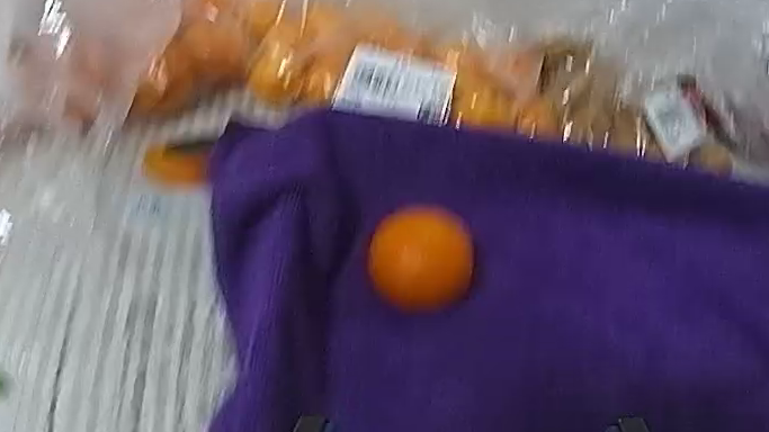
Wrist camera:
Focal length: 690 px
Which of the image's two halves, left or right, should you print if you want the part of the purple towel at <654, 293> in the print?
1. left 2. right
2
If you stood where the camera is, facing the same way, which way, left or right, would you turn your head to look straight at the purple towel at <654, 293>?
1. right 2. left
1
